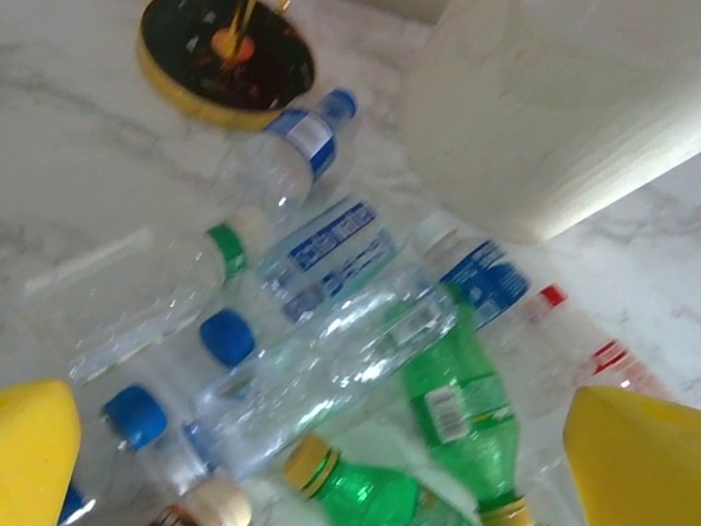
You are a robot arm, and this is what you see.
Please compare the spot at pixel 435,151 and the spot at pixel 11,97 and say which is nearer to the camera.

The spot at pixel 11,97

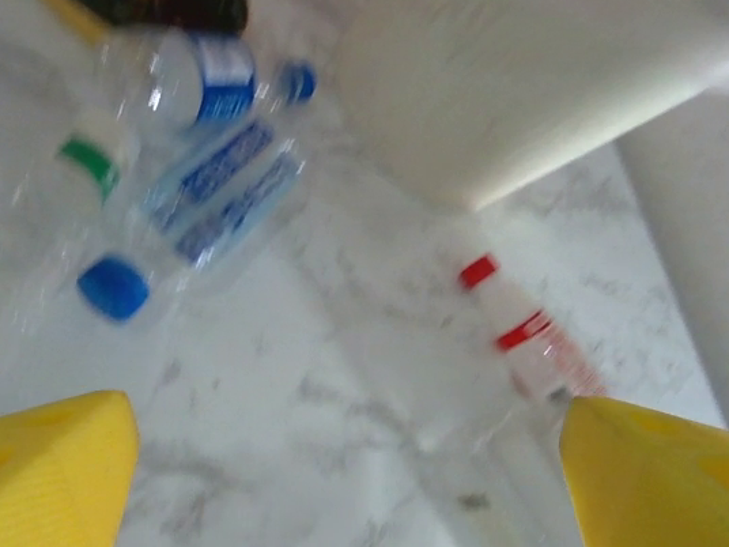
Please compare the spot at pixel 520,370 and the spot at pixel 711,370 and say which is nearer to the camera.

The spot at pixel 520,370

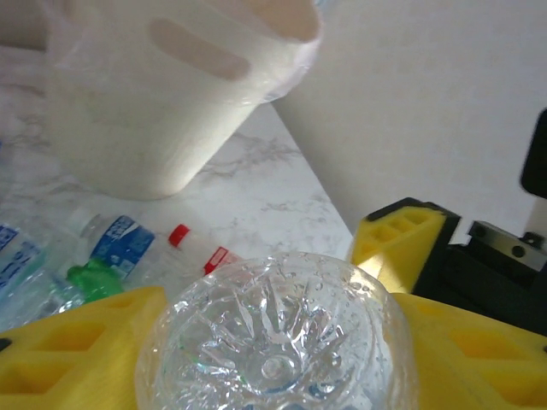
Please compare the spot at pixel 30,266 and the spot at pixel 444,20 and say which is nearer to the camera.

The spot at pixel 30,266

